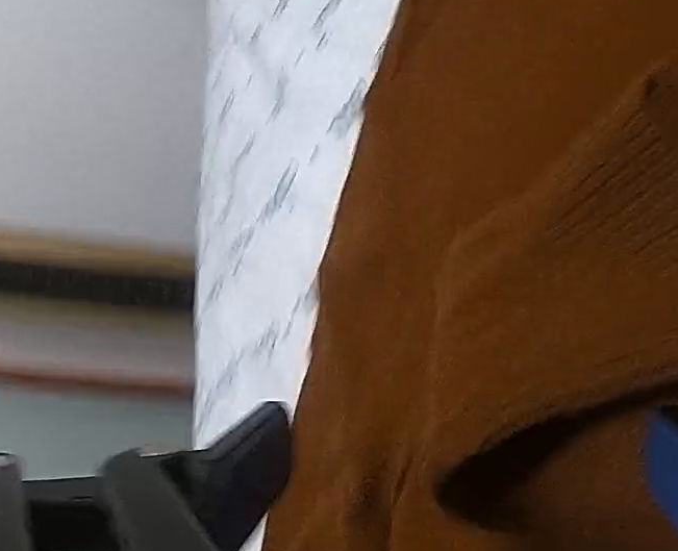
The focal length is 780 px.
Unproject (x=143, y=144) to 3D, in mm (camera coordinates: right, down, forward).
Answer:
(-333, -215, 1265)

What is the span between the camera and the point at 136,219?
4.356ft

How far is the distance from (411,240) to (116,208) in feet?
3.726

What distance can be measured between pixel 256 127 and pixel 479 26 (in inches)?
11.77

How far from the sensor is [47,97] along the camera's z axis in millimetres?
1198

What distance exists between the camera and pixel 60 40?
1158mm

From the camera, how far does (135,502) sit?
0.087 meters

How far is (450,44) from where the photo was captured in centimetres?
24.3

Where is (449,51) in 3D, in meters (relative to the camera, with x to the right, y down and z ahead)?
(0.035, -0.073, 0.242)

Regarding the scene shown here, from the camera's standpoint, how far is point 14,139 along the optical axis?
1219 millimetres

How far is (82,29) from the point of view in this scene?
1157 millimetres

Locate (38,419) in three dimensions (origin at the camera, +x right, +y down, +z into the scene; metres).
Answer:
(-0.509, 0.240, 1.217)

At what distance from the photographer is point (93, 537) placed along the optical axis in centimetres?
9.0

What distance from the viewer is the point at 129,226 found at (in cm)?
133.0
